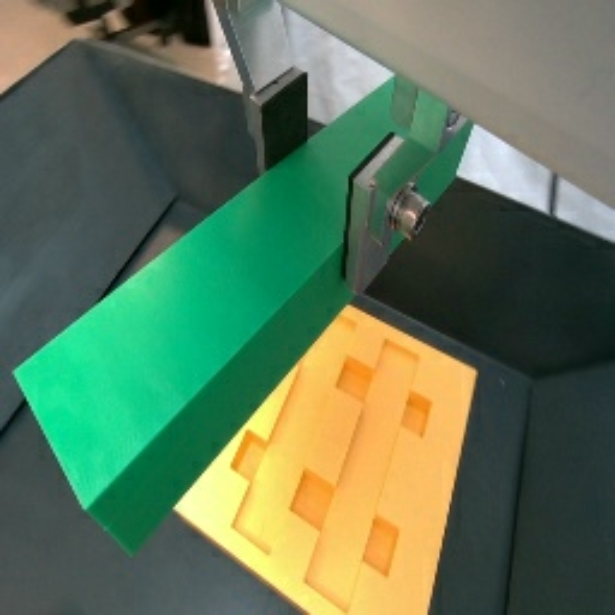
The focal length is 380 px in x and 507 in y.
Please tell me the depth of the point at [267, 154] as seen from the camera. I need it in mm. Roughly 138 mm
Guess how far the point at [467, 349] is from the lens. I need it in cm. Roughly 46.8 cm
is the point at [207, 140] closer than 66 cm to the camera Yes
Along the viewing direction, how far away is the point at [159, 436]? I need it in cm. Roughly 8.9 cm
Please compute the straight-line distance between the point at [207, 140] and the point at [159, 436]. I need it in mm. Roughly 464 mm
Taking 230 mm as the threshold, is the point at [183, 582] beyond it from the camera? Yes
